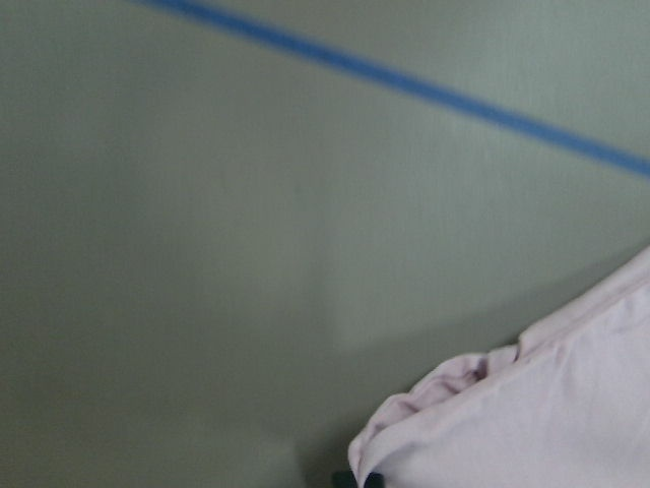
What depth would a depth sensor at the camera report for the point at x=212, y=467? Roughly is fine. Answer: 8 inches
Distance of the point at x=361, y=400 from the lens? Roughly is fine. Answer: 9 inches
The point at x=396, y=405 is how far from the camera? Roughly is fine. Answer: 9 inches
Nearer to camera: the point at x=368, y=105, or the point at x=70, y=311? Answer: the point at x=70, y=311
